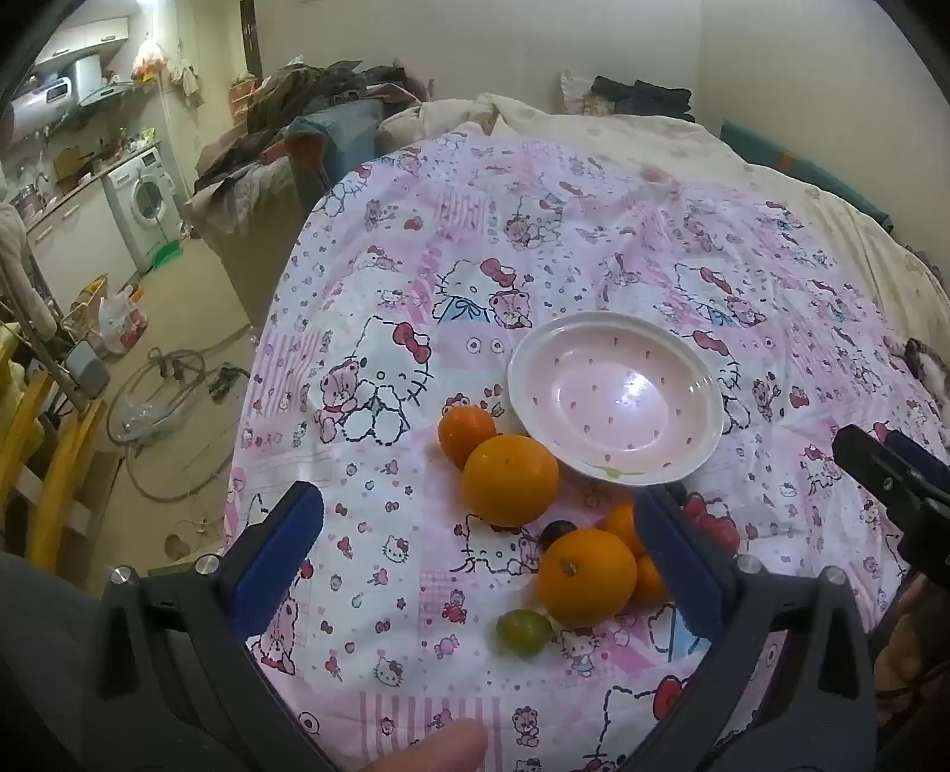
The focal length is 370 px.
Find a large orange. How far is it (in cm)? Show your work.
Position in the image: (509, 478)
Endpoints: (462, 481), (558, 481)
Size in pixels = 558 − 462 = 96 px
Physical size ≈ 6.3 cm
Distance from the camera = focal length × physical size / size in pixels = 370 × 6.3 / 96 = 24.3 cm
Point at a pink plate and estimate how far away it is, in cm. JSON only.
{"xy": [608, 389], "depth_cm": 33.1}
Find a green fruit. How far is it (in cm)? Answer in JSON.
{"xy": [526, 631], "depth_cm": 17.3}
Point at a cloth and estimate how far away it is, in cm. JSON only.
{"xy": [506, 234], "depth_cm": 52.4}
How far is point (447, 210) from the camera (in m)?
0.520
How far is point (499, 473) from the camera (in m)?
0.225
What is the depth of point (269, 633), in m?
0.170
